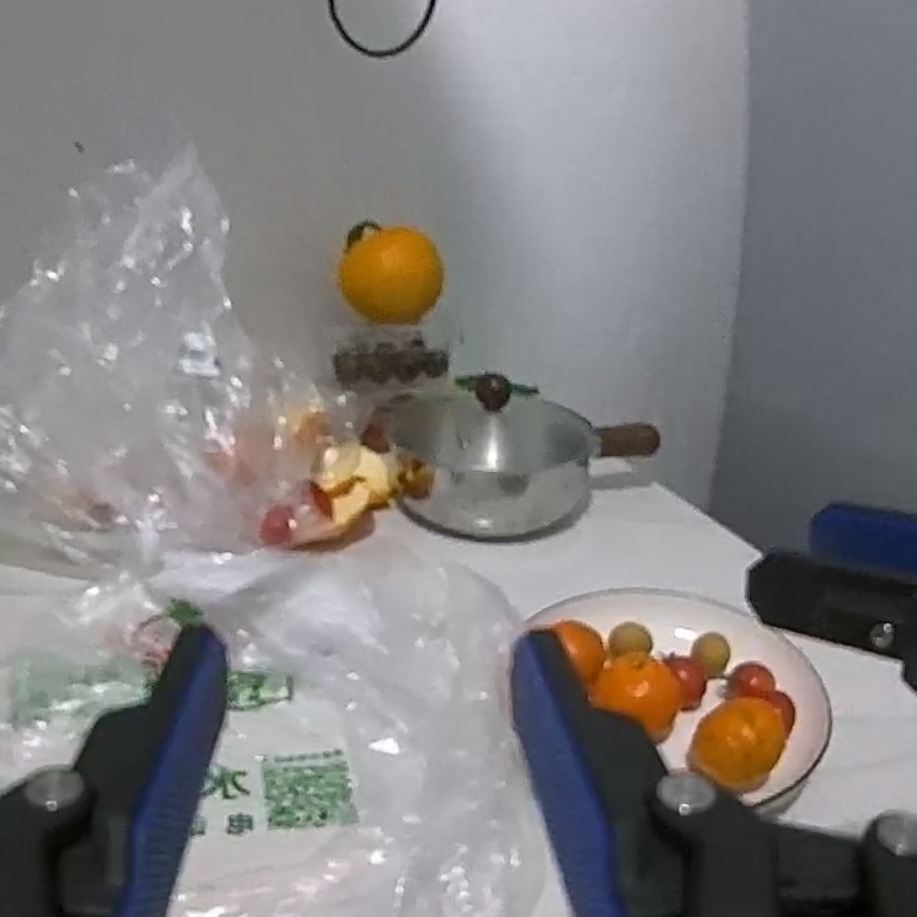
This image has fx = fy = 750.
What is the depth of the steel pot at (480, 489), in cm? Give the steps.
True span ≈ 16.7 cm
Edge pixels: (385, 426), (589, 492)
Apparent span = √((589 − 385)² + (492 − 426)²) = 214 px
Distance from the camera = focal length × true span / apparent span = 750 × 16.7 / 214 = 58.5 cm
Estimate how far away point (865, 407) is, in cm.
58.0
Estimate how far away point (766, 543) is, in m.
0.721
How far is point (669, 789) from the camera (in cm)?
7.4
